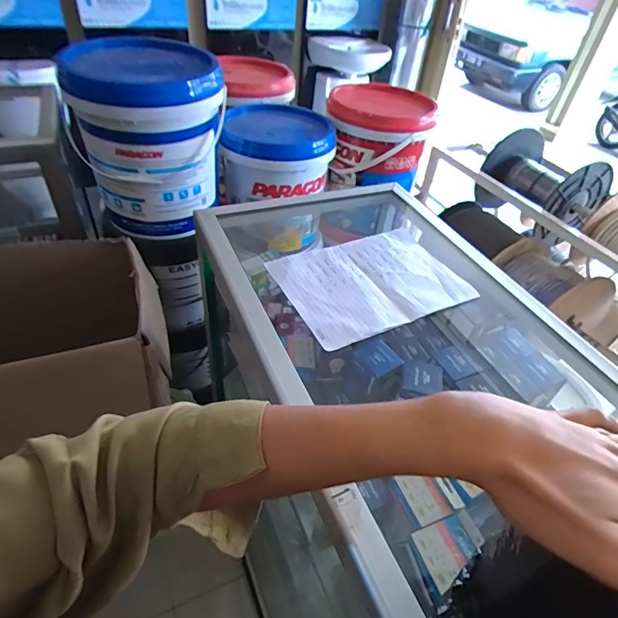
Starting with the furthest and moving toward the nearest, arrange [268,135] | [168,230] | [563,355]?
1. [268,135]
2. [168,230]
3. [563,355]

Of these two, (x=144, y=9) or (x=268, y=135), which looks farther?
(x=144, y=9)

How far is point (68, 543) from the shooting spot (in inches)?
8.55

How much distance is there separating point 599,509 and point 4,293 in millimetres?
1086

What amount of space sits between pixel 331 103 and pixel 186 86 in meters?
0.497

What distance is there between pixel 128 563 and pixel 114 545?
0.044 ft

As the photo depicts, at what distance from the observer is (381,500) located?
512 mm

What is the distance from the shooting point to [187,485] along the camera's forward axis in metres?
0.229

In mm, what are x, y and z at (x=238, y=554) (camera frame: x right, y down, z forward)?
(-56, 192, 328)

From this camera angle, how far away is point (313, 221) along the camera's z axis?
3.946ft

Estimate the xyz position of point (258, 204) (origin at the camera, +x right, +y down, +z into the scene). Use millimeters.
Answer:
(-87, -180, 722)

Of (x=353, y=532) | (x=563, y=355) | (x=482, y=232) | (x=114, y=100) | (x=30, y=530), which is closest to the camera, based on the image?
(x=30, y=530)

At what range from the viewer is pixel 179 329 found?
3.880 feet

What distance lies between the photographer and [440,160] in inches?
65.34

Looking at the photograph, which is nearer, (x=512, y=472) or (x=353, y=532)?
(x=512, y=472)

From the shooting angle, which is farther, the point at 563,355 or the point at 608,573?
the point at 563,355

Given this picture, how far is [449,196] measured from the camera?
72.91 inches

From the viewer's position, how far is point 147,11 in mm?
2258

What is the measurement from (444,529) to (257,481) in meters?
0.345

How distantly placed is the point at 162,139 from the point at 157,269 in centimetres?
31.8

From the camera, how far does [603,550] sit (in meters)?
0.163

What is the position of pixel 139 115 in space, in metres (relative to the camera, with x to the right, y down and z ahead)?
(-0.310, -0.354, 0.767)

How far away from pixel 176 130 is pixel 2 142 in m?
0.380
